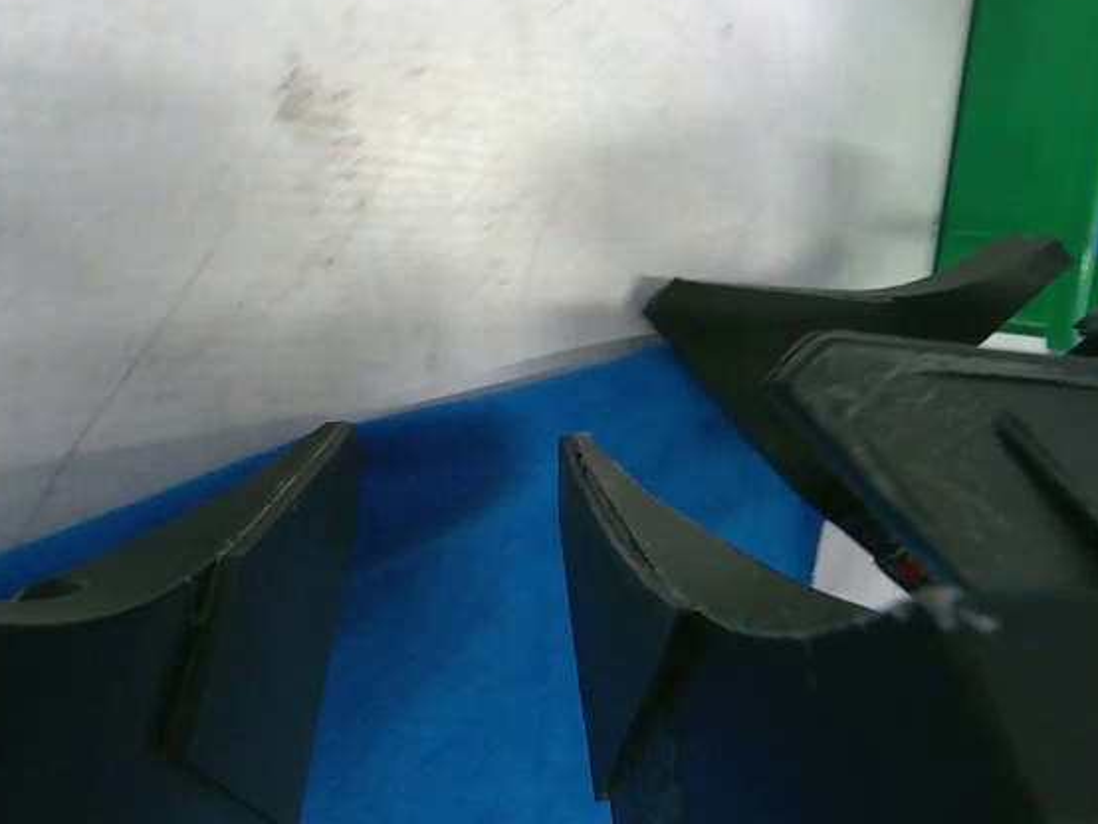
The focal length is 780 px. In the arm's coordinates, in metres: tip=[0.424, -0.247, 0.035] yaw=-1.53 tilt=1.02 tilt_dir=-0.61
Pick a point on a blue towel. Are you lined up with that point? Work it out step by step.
Blue towel: at (450, 714)
Going straight down, the gripper lands at: (395, 430)
Offset right in the image ≈ 0.017 m
Offset up in the image ≈ -0.073 m
Image right, in the arm's axes = (cos(yaw), sin(yaw)) = (cos(-1.53), sin(-1.53)) = (0.041, -0.999)
Image up, in the arm's axes = (-sin(yaw), cos(yaw)) = (0.999, 0.041)
Move = offset right · image right + offset up · image up = 0.017 · (0.041, -0.999) + (-0.073) · (0.999, 0.041) = (-0.072, -0.020) m
Goal = tip + move = (0.424, -0.247) + (-0.072, -0.020) = (0.352, -0.267) m
Distance to move = √((-0.072)² + (-0.020)²) = 0.075 m
Lined up (within 0.02 m)? 0.075 ≥ 0.02, so no
